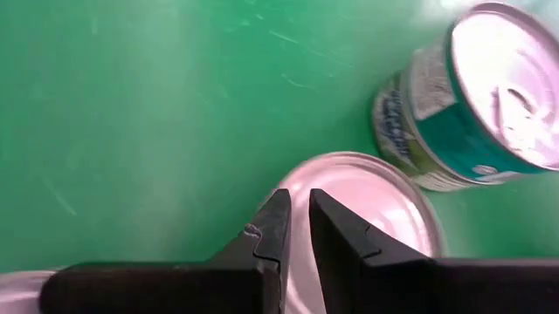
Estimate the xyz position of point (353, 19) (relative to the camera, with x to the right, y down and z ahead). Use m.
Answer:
(0.053, -0.094, 0.197)

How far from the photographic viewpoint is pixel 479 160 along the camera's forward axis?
126mm

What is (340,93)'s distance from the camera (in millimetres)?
177

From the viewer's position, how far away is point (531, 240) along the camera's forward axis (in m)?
0.186

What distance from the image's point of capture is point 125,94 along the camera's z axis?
0.143m

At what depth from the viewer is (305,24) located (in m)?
0.185

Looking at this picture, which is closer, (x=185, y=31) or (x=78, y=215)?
(x=78, y=215)

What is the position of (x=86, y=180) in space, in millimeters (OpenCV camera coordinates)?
(-87, 12, 128)

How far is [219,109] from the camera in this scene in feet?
0.505

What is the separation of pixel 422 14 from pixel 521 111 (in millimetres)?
130

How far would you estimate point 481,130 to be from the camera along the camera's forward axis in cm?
11.5

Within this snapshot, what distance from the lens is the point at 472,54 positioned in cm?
12.4

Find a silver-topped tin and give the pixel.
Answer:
(362, 209)

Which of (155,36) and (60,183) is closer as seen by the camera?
(60,183)

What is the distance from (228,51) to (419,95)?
0.106 meters

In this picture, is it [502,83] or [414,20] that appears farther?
[414,20]

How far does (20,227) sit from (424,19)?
277mm

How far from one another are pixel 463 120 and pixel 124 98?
15.7 centimetres
